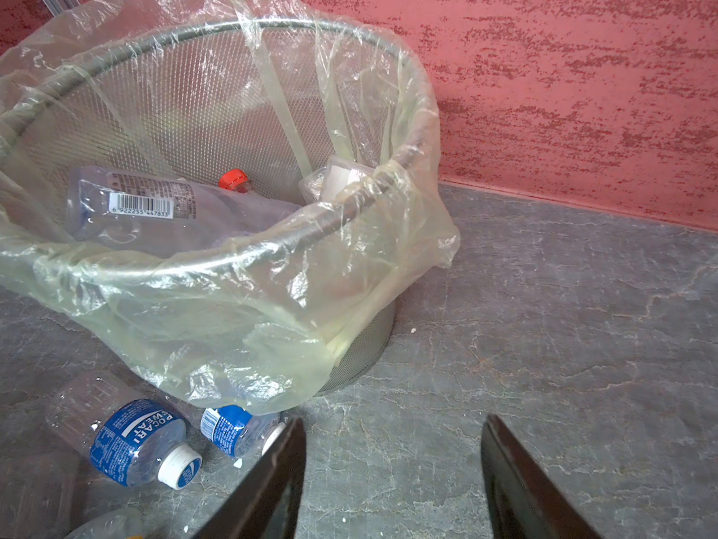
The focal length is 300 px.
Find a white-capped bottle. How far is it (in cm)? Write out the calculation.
Location: (120, 429)
Endpoints: (57, 395), (195, 474)
Apparent size = sqrt((195 - 57)^2 + (474 - 395)^2) = 159 px
True size: about 16.4 cm
Depth = focal length * true size / apparent size = 300 * 16.4 / 159 = 30.9 cm
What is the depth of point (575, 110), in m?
0.433
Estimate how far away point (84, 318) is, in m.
0.119
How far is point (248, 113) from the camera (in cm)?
31.5
